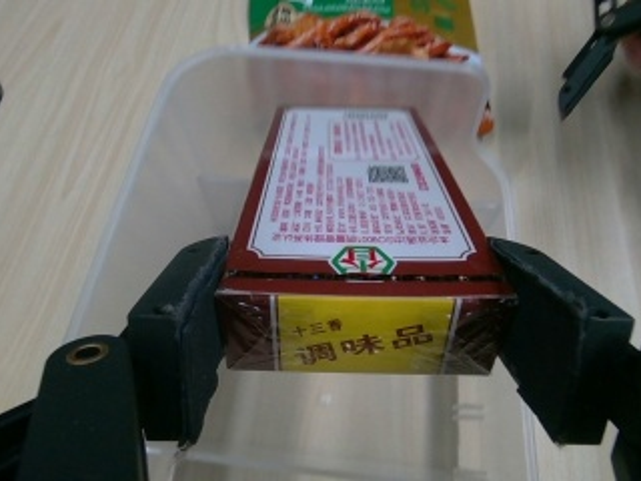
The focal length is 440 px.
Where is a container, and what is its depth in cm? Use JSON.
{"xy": [299, 425], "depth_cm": 19.6}
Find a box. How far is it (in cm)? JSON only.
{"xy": [363, 289], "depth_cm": 8.3}
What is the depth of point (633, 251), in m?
0.235
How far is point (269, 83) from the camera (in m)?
0.180
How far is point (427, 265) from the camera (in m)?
0.088
